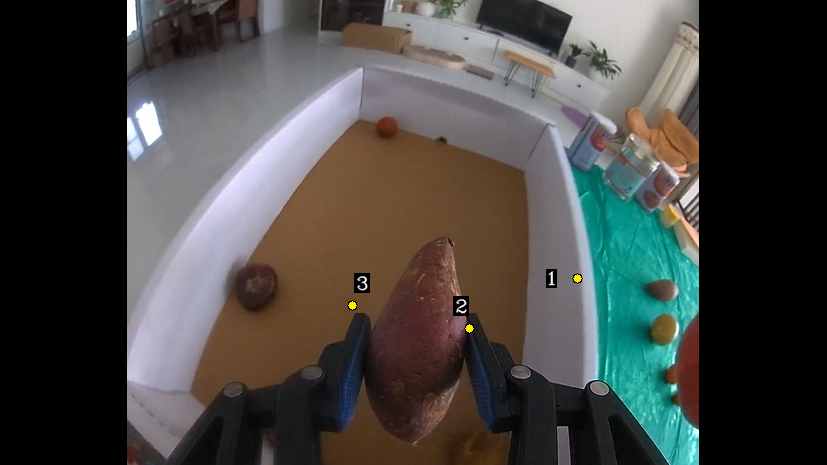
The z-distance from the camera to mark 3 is 23.6 cm.
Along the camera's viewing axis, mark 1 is 18.1 cm out.
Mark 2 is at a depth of 10.2 cm.
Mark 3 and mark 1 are 19.3 cm apart.
